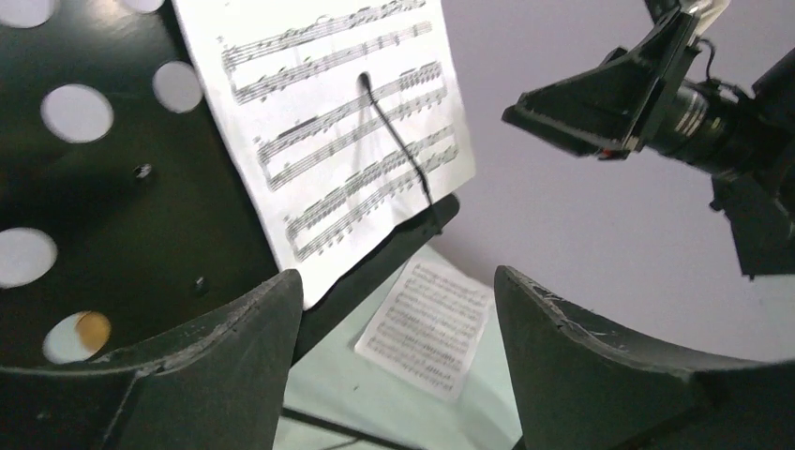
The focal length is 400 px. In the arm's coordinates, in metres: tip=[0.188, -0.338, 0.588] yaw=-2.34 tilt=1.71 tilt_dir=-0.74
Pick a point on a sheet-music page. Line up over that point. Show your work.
Sheet-music page: pixel (282, 55)
Going straight down, the gripper lands: below the image
Error right in the image ≈ -0.069 m
Error up in the image ≈ 0.133 m
Image right, in the arm's axes = (cos(yaw), sin(yaw)) = (cos(-2.34), sin(-2.34)) = (-0.696, -0.718)
Image up, in the arm's axes = (-sin(yaw), cos(yaw)) = (0.718, -0.696)
Move = error right × image right + error up × image up = -0.069 × (-0.696, -0.718) + 0.133 × (0.718, -0.696) = (0.144, -0.043) m
Target = tip + move = (0.188, -0.338) + (0.144, -0.043) = (0.332, -0.381) m
Distance to move = √(0.144² + (-0.043)²) = 0.150 m
Lined up already (within 0.02 m)? 0.150 ≥ 0.02, so no
